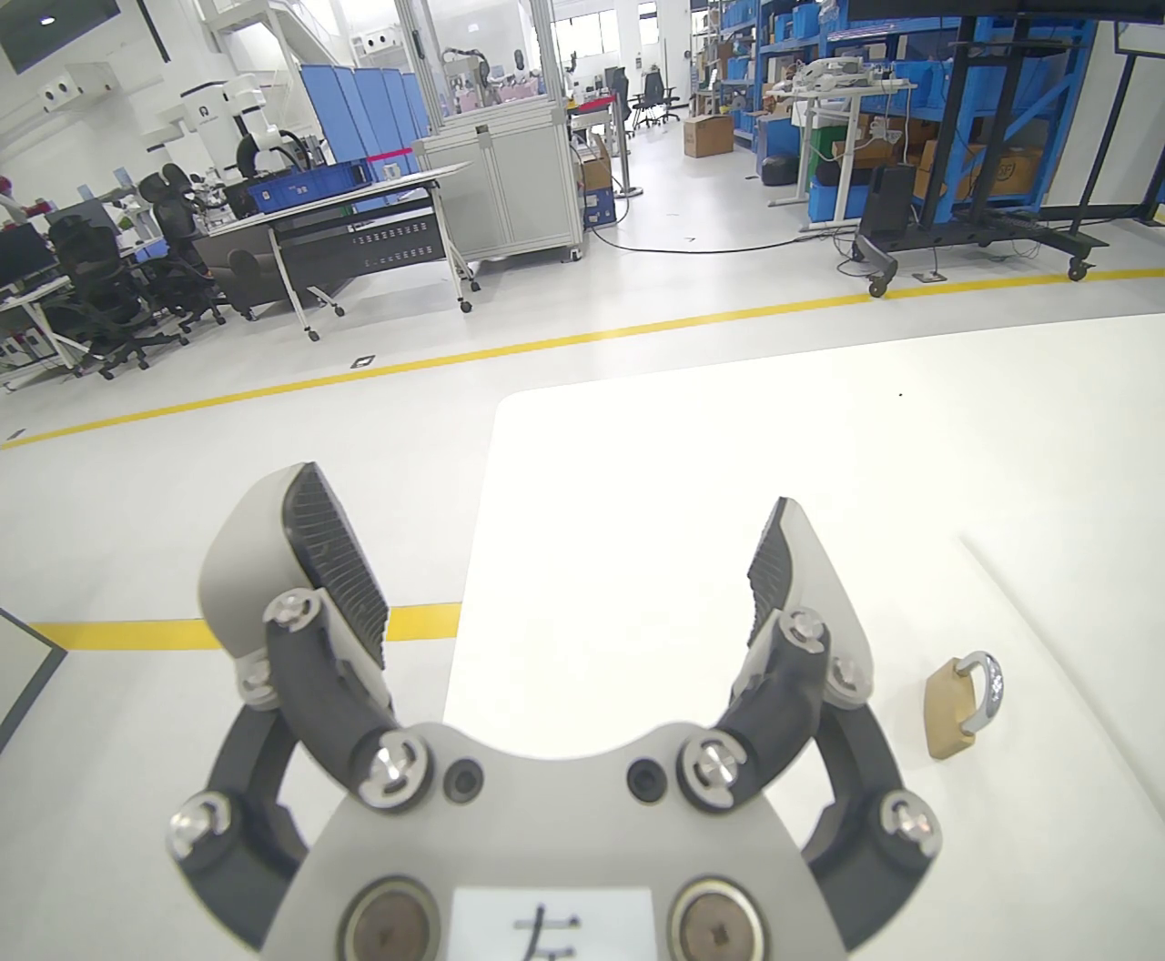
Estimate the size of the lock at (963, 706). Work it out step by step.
Physical size ≈ 4.6 cm
Edges: (963, 658), (963, 750)
Size in pixels = 750 - 658 = 92 px
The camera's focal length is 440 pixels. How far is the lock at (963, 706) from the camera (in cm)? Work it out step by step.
Depth = focal length × physical size / size in pixels = 440 × 4.6 / 92 = 22.0 cm
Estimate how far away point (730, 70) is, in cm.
459.1
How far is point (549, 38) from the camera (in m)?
2.099
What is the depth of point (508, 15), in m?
2.236
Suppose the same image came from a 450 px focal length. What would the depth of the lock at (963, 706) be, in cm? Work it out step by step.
Depth = focal length × physical size / size in pixels = 450 × 4.6 / 92 = 22.5 cm
